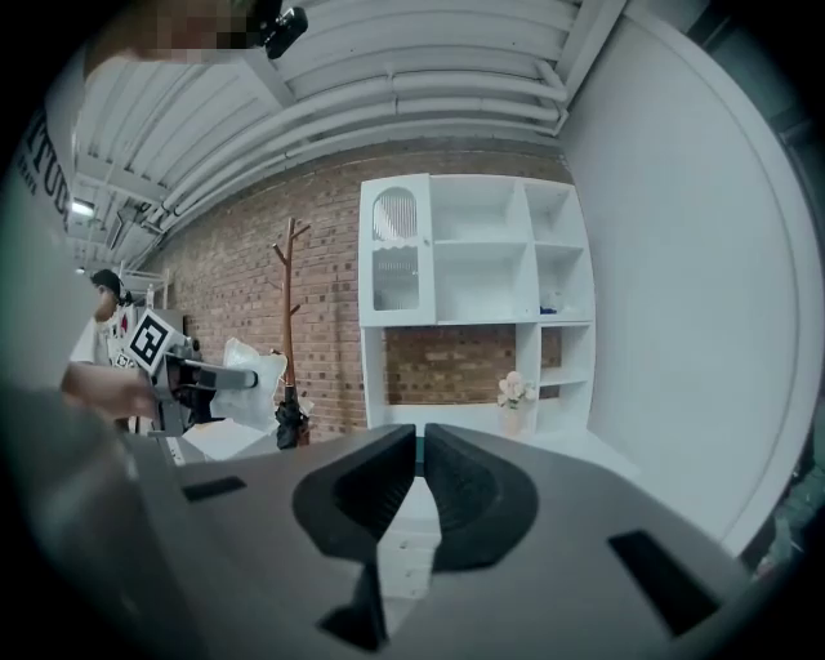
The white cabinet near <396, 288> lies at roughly 73.6 centimetres from the camera.
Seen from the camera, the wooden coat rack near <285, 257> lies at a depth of 67.2 centimetres.
